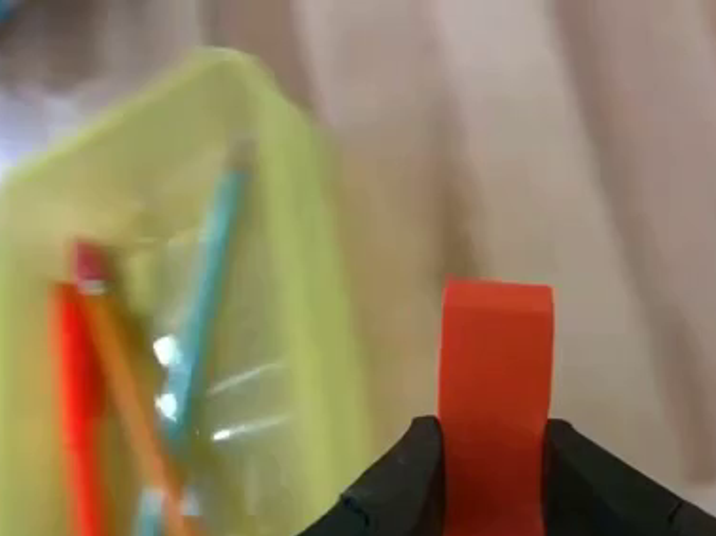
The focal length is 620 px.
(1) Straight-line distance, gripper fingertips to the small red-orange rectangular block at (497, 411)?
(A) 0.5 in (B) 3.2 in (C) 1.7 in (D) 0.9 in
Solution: A
